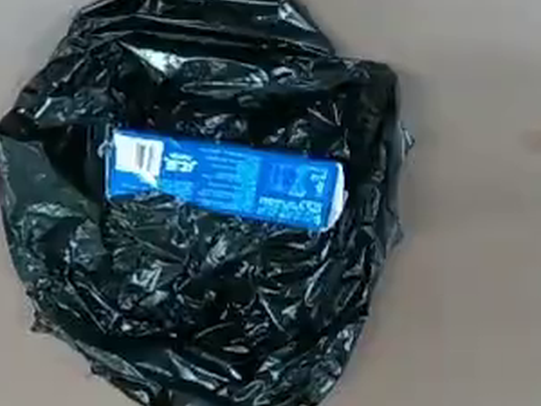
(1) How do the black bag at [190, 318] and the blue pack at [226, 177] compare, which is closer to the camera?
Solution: The blue pack
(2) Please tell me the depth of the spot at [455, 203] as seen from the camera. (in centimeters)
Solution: 61.8 cm
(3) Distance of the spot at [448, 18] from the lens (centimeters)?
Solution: 57.3 cm
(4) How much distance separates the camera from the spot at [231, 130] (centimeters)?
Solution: 58.6 cm
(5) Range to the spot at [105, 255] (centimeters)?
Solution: 60.9 cm
